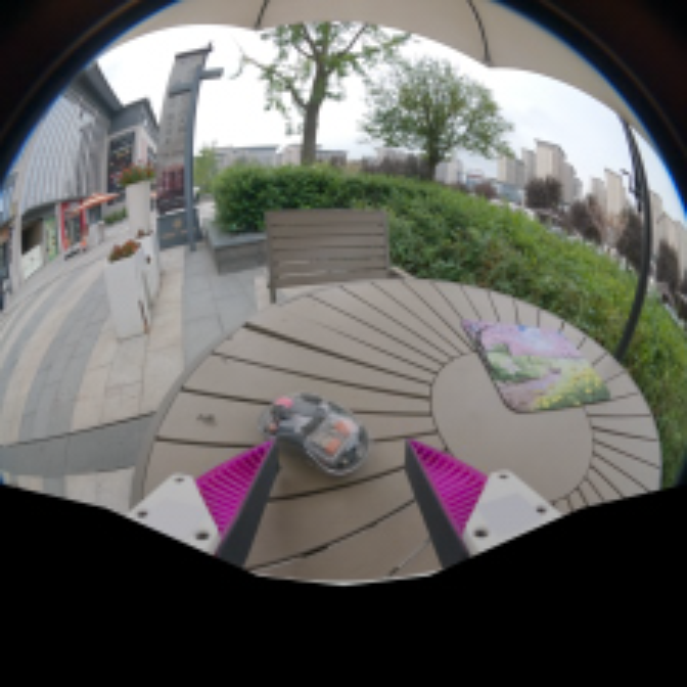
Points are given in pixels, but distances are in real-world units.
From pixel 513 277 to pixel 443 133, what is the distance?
519.0 centimetres

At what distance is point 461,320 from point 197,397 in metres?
0.427

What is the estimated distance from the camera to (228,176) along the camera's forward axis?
2.646 metres

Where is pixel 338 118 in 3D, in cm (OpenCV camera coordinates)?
(-10.1, -454.9, 398.3)

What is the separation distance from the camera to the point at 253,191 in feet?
8.946

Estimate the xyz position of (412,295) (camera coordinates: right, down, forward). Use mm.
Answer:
(137, -93, 520)

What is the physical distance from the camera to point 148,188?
330.4 centimetres

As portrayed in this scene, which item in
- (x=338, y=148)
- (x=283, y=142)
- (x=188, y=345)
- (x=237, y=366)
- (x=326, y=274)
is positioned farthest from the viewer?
(x=338, y=148)

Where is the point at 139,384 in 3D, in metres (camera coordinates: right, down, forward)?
(-1.279, 0.266, 1.296)

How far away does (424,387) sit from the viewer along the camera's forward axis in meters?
0.300

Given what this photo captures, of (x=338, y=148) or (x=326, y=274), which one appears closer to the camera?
(x=326, y=274)

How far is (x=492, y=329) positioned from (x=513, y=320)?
104mm

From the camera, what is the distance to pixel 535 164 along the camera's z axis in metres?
4.106

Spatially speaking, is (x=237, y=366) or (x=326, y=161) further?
(x=326, y=161)

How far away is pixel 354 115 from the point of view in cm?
403.8

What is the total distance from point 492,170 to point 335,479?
724.5cm

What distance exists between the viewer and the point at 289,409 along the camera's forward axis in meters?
0.226

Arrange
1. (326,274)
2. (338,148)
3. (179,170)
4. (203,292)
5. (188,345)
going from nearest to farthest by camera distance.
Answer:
(326,274), (188,345), (203,292), (179,170), (338,148)

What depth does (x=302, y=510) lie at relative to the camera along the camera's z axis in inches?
6.73

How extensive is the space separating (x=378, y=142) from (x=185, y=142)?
3929 mm

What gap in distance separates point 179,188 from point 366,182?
11.351 feet

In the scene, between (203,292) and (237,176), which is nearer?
(203,292)

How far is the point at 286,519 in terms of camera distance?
16.3cm
